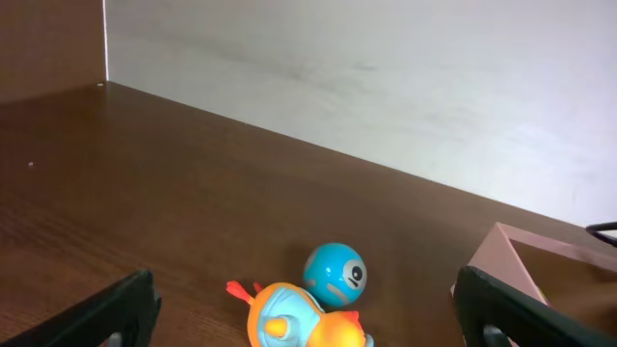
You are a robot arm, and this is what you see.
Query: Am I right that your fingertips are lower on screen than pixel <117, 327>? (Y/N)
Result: N
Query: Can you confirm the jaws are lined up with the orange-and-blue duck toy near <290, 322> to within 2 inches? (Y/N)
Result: N
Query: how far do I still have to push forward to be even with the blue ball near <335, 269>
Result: 13.7 centimeters
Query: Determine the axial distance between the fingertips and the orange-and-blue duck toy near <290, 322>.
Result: 8.1 centimeters
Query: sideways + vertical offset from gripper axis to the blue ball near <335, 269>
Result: Right by 2.2 centimeters, down by 12.1 centimeters
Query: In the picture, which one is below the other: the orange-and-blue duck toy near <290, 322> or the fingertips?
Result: The orange-and-blue duck toy near <290, 322>
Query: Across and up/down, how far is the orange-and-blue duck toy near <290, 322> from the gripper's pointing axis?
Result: Left by 1.3 centimeters, down by 11.9 centimeters
